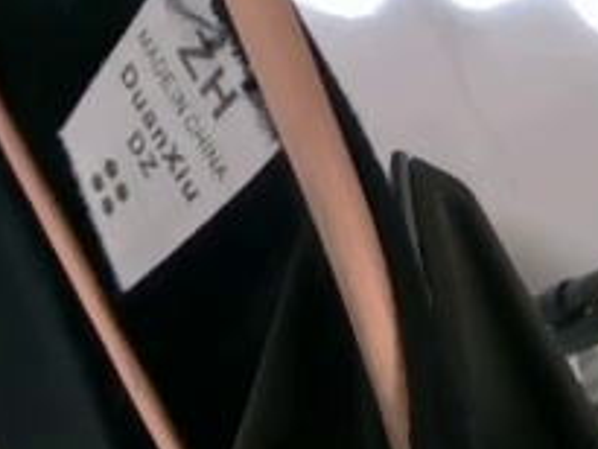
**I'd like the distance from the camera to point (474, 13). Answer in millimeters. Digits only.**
1333

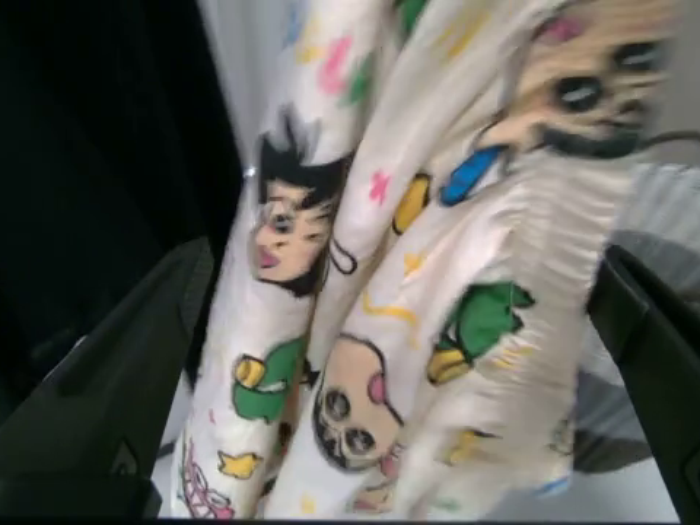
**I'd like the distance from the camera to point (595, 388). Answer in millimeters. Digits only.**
644

